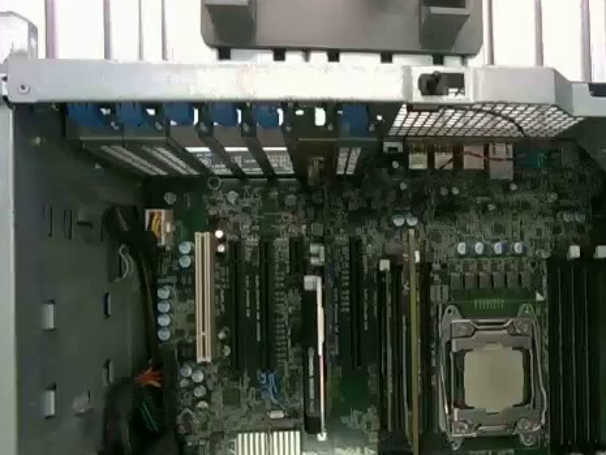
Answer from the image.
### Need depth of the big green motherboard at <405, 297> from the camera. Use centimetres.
It's 35.9 centimetres away.

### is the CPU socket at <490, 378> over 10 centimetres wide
No.

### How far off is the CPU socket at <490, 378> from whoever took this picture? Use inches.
I'd say 14.3 inches.

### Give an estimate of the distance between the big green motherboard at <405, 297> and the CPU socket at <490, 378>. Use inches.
roughly 3.3 inches

